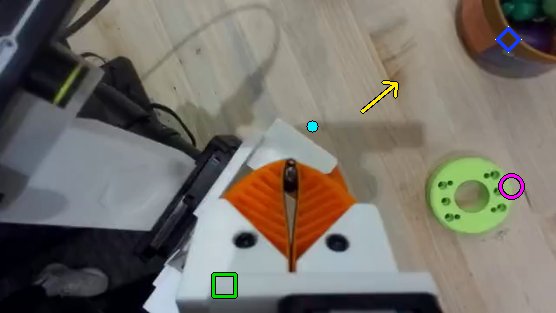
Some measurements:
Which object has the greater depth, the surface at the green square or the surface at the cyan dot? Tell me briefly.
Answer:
The surface at the cyan dot is farther.
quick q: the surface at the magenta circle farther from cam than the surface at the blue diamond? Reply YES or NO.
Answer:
YES
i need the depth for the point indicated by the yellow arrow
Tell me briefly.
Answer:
It's about 372mm away.
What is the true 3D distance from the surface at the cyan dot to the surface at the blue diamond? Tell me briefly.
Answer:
It comes to 207mm.
